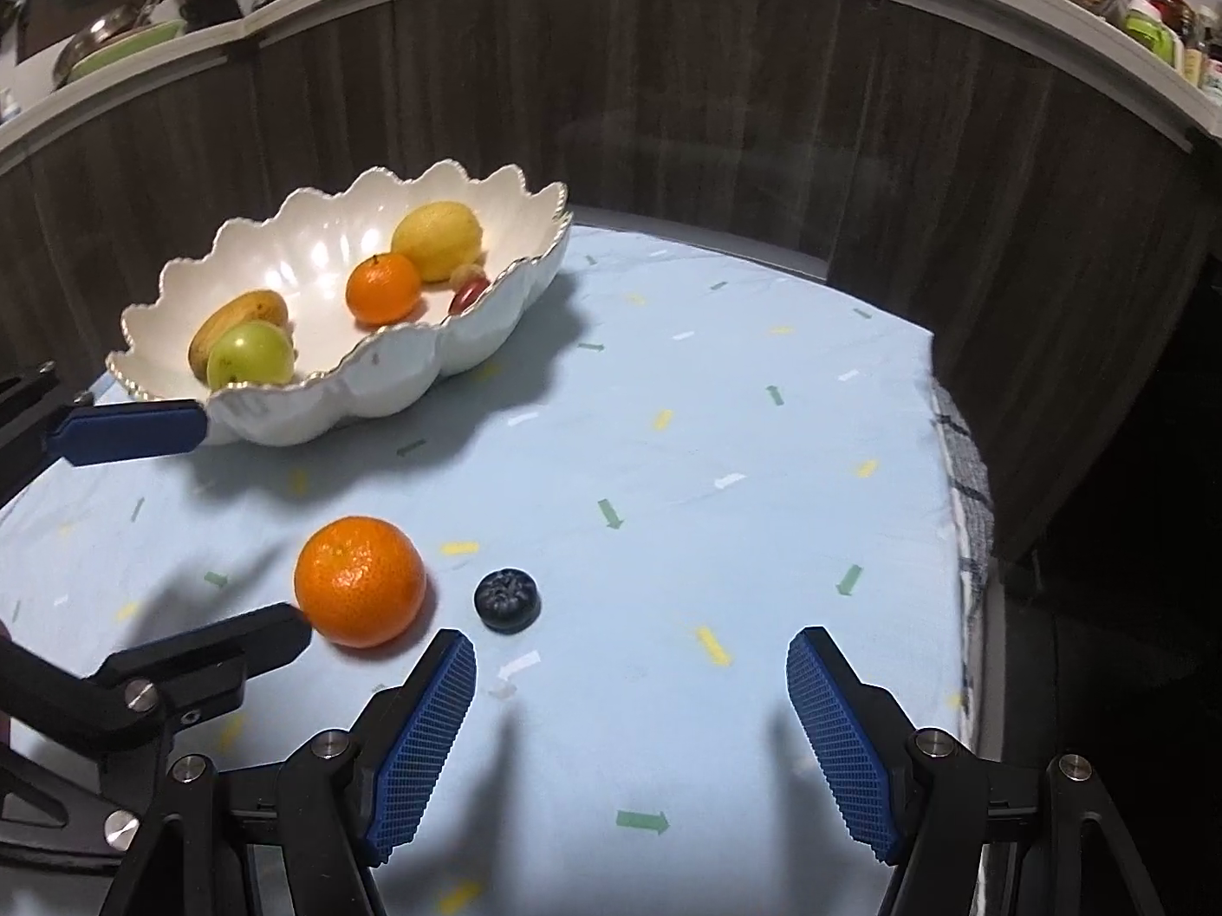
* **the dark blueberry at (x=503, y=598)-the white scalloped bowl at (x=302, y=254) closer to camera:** dark blueberry
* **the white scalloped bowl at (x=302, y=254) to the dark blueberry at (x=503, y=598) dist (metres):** 0.333
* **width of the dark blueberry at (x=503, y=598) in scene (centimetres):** 2.1
